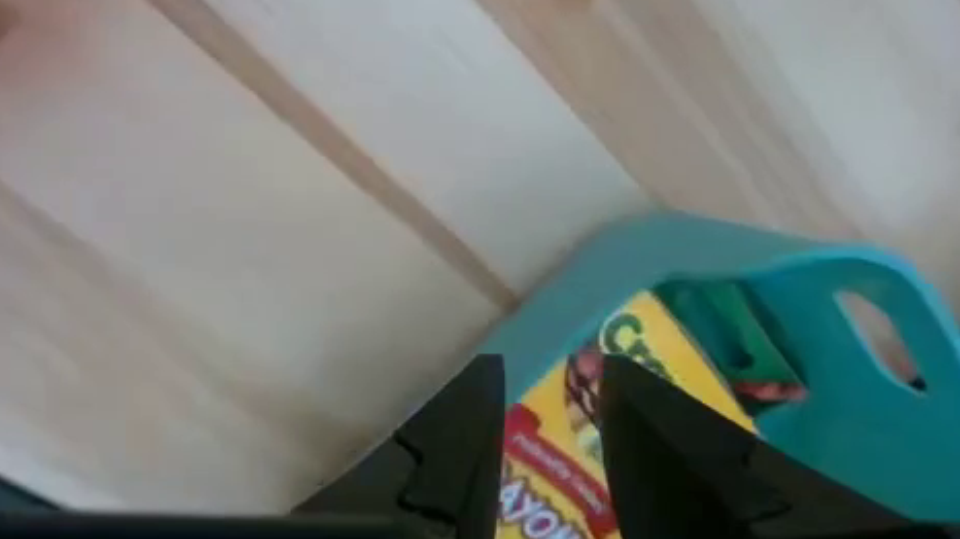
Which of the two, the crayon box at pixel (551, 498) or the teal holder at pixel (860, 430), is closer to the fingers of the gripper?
crayon box

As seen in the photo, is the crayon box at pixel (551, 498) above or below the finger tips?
below

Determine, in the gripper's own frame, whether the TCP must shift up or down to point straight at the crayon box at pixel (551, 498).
down

